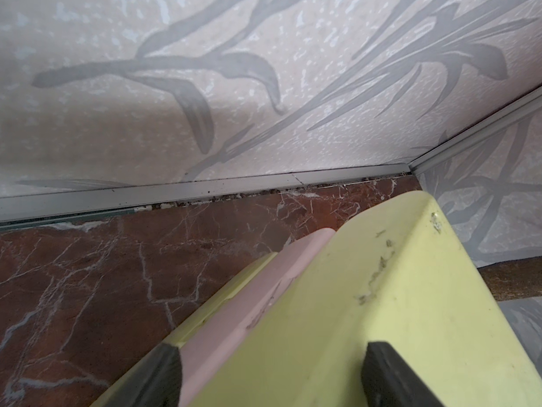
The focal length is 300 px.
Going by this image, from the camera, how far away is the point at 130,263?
0.949ft

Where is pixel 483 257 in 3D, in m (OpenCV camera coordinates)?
(0.484, 0.114, 0.681)

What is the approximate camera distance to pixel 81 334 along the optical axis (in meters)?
0.249

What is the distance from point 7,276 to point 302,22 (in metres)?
0.293

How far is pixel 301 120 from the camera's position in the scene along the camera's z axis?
0.352m

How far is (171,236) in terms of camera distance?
0.321 metres

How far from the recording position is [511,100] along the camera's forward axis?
580 millimetres

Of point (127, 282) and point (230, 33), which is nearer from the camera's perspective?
point (230, 33)

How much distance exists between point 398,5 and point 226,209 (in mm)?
262

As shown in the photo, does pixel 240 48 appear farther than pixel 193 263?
No

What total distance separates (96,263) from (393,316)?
0.259 m

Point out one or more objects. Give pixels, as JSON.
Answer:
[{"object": "pale lime-yellow plastic chest", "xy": [378, 276]}]

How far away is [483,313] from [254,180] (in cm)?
31.2

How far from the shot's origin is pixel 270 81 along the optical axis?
0.866 ft

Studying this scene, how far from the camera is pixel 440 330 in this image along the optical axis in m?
0.134

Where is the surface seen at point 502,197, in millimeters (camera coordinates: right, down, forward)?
(501, -14, 640)

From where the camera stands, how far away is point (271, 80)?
0.263m

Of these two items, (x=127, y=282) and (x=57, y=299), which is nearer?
(x=57, y=299)
